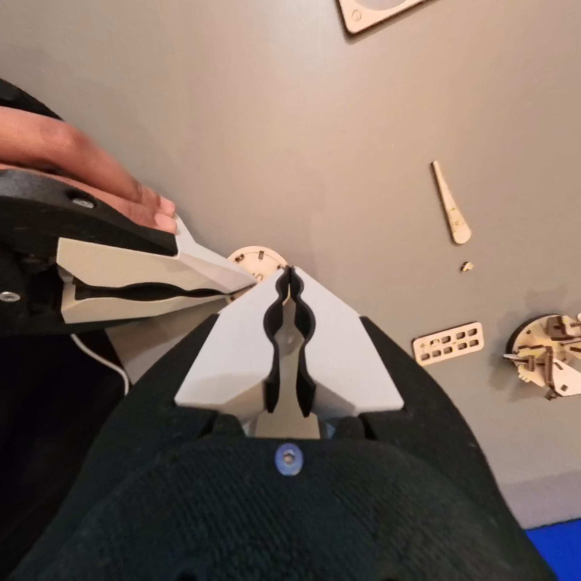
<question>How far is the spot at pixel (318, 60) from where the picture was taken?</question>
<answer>5.7 in.</answer>
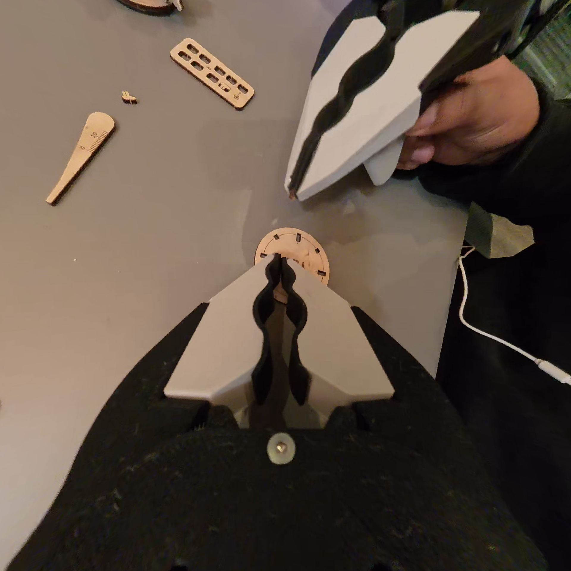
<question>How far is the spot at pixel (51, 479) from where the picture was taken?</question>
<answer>3.8 in.</answer>
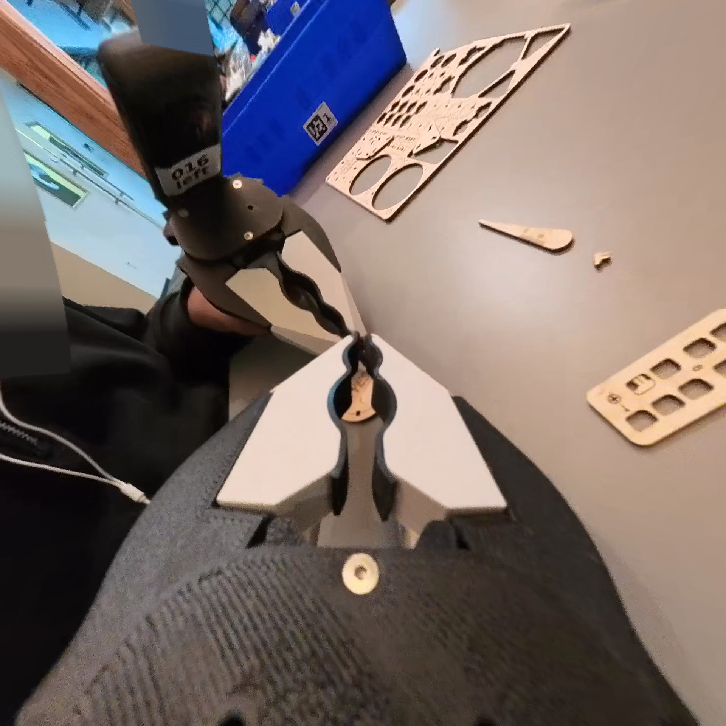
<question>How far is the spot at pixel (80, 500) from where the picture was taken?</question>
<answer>7.7 in.</answer>
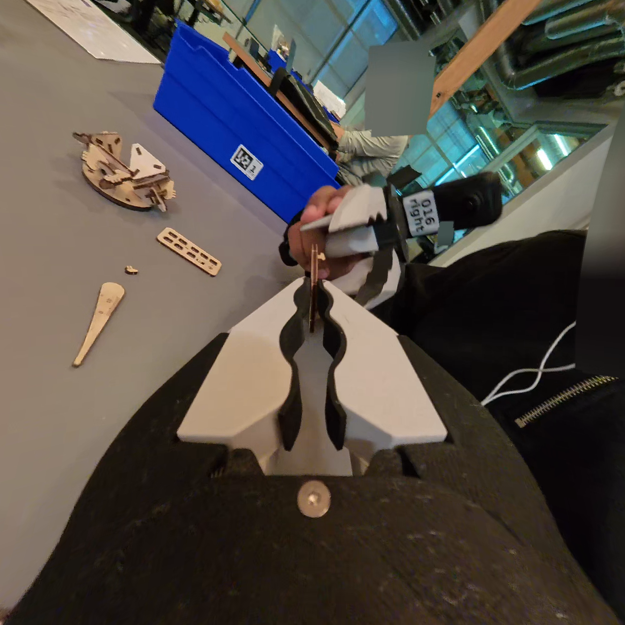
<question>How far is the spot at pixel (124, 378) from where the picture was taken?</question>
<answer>5.9 in.</answer>
